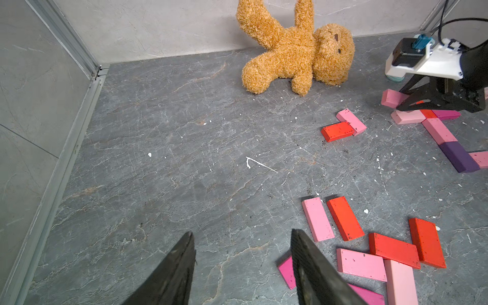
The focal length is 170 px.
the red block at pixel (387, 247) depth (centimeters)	24.8
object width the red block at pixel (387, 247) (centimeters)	2.9
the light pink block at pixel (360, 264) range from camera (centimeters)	23.8
